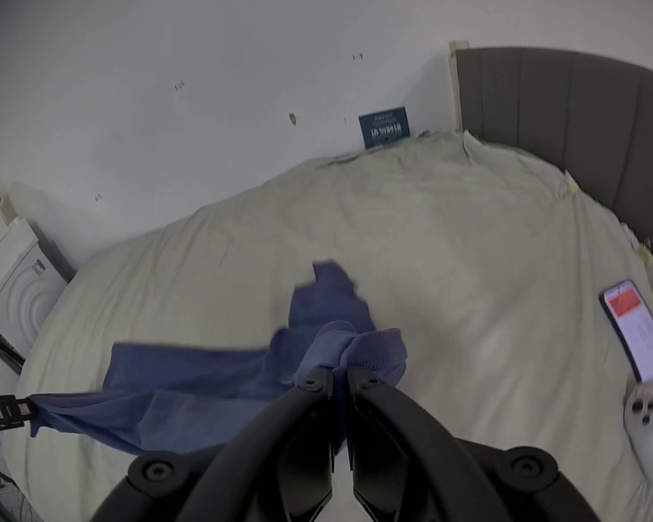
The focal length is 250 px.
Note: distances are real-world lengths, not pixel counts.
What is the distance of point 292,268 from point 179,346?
0.243 meters

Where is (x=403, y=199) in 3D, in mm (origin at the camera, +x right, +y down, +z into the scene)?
(154, -125, 484)

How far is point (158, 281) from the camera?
0.558m

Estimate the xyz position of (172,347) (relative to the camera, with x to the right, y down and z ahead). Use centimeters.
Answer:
(-26.3, 14.7, 36.6)

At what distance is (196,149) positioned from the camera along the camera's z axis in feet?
2.661

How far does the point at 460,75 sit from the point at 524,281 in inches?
28.77

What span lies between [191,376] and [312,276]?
24.1 centimetres

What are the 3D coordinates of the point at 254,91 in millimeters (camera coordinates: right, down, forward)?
(-252, -570, 712)

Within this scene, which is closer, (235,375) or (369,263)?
(235,375)

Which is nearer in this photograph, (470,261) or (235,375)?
(235,375)

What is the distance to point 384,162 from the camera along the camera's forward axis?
0.672m

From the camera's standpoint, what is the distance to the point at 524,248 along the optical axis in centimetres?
29.4

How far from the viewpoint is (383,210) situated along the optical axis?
476 millimetres

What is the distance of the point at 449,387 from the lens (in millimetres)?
219

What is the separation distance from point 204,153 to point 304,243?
2.151 ft

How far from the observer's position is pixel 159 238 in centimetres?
79.8

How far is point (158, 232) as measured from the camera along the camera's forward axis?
85.8 cm

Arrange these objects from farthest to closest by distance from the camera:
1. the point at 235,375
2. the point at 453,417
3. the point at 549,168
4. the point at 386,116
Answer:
the point at 386,116, the point at 549,168, the point at 235,375, the point at 453,417

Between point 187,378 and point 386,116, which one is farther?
point 386,116

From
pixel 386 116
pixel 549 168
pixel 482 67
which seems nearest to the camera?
pixel 549 168

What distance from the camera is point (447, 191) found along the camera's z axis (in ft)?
1.487

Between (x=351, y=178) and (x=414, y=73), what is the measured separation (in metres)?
0.503

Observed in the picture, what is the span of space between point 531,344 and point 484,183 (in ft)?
1.146
